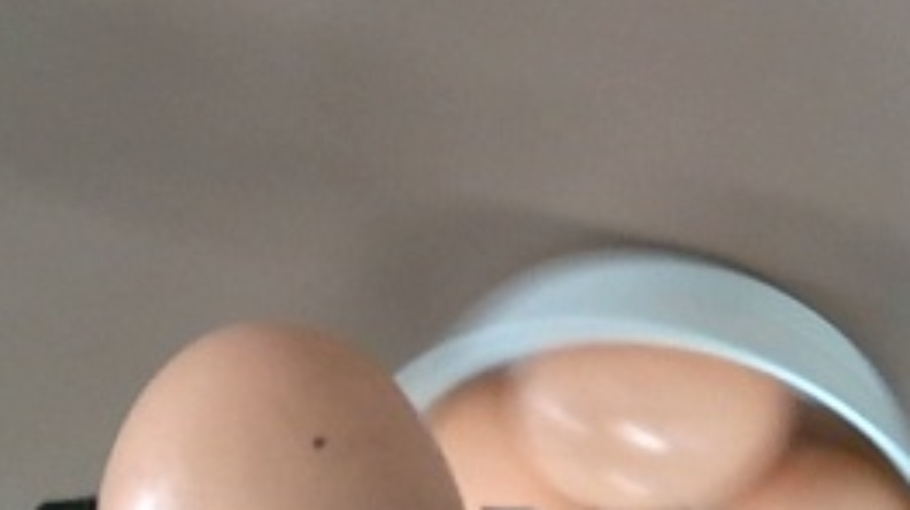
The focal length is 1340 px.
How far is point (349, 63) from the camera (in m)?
0.277
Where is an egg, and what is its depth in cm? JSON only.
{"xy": [639, 432], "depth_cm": 23.7}
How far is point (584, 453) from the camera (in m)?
0.241
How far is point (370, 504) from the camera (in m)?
0.144
